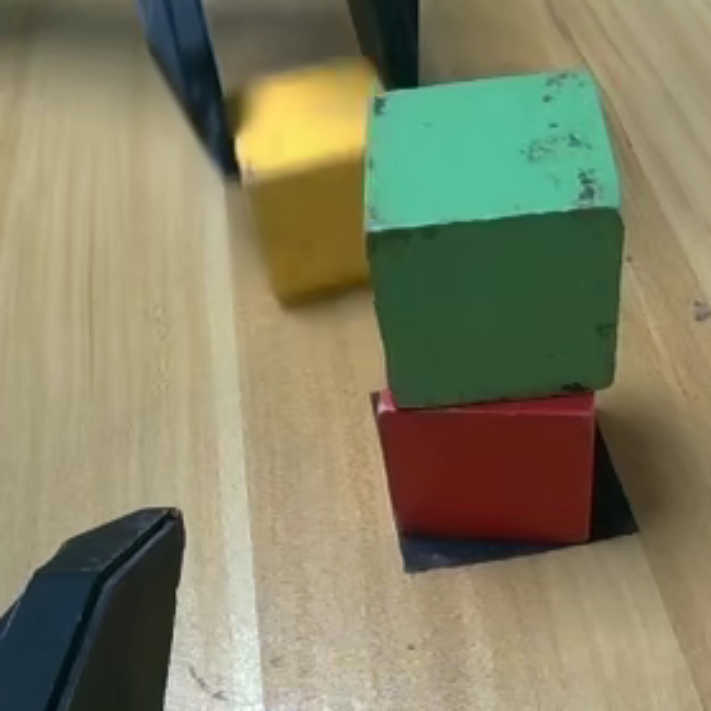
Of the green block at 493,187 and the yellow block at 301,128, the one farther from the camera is the yellow block.
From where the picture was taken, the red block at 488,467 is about 8in away.
